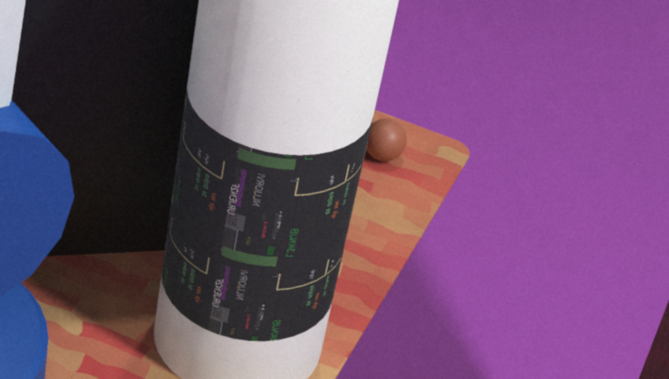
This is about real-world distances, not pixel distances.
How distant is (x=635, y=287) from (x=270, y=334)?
56.71 inches

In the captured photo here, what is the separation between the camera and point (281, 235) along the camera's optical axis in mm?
784

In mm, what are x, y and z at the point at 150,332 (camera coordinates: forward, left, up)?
(876, 96, -74)

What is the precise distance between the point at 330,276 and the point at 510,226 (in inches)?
57.03

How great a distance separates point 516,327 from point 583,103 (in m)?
0.540

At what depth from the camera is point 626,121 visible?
250.5 centimetres

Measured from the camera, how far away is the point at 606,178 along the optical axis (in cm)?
238.0

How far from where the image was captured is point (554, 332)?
210.2 centimetres

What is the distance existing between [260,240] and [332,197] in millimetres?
39

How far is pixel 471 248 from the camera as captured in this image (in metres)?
2.206

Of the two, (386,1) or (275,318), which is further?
(275,318)

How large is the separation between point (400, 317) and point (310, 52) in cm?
137.4

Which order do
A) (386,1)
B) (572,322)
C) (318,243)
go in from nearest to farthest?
(386,1) → (318,243) → (572,322)

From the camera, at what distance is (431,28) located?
261.8 centimetres

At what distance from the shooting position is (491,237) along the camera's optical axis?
2.231m

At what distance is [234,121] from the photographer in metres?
0.750

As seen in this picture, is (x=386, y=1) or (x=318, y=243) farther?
(x=318, y=243)

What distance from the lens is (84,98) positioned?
849 millimetres

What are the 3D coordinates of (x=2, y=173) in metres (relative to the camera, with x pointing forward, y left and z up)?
(0.701, 0.138, 0.007)

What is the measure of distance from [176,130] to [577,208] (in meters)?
1.495

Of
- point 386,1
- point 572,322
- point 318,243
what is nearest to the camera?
point 386,1

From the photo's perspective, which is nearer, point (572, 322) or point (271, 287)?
point (271, 287)

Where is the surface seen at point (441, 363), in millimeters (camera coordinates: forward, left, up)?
(2022, -128, -208)
